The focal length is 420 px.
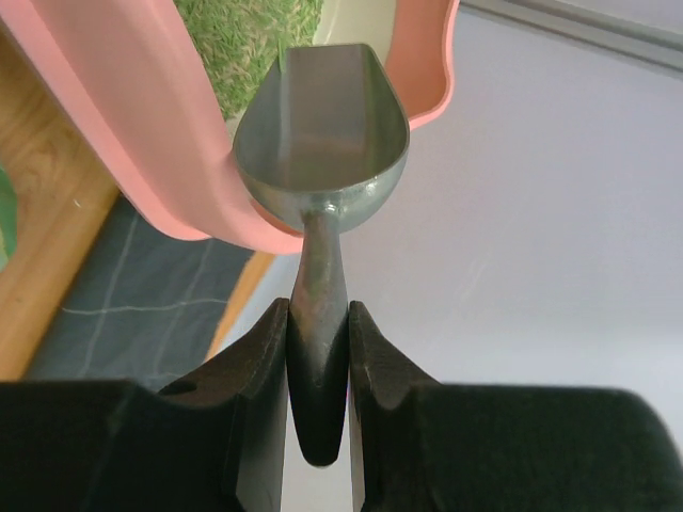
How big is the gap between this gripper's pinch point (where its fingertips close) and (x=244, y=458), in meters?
0.09

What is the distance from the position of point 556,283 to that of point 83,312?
48.1cm

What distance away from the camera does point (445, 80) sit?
1.073 feet

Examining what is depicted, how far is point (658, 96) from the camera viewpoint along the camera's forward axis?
1.590ft

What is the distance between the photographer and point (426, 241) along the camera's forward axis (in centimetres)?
53.6

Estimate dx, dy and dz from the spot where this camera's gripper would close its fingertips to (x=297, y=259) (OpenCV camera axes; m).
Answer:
(-0.051, -0.011, 0.433)

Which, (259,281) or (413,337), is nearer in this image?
(413,337)

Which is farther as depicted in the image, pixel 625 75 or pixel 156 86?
pixel 625 75

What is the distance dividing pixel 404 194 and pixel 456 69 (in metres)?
0.19

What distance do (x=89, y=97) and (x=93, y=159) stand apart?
12.4 cm

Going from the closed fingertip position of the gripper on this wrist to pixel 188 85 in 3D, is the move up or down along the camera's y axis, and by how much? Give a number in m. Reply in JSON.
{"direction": "up", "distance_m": 0.078}

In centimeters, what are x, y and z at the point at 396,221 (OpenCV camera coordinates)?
(7.7, -4.3, 55.3)

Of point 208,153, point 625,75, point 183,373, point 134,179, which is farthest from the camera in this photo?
point 625,75

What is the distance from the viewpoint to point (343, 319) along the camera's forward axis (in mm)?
123

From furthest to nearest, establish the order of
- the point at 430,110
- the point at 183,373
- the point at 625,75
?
the point at 625,75, the point at 183,373, the point at 430,110

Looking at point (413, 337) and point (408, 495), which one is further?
point (413, 337)

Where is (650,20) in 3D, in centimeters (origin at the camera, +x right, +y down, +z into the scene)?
(35.6, -26.5, 46.9)

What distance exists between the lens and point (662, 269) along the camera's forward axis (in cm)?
45.1

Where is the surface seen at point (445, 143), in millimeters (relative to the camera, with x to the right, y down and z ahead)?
(143, -147, 553)

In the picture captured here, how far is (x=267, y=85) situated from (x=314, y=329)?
17.1 cm

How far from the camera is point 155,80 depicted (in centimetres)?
14.5

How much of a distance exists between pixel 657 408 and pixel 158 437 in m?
0.54

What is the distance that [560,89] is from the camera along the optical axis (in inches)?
20.50

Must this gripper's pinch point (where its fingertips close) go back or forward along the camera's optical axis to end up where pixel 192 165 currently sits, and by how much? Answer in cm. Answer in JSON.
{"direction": "forward", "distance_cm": 3.2}

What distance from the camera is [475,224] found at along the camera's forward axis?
1.710ft

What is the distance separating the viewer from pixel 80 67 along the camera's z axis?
0.531 feet

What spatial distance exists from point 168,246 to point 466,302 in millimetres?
345
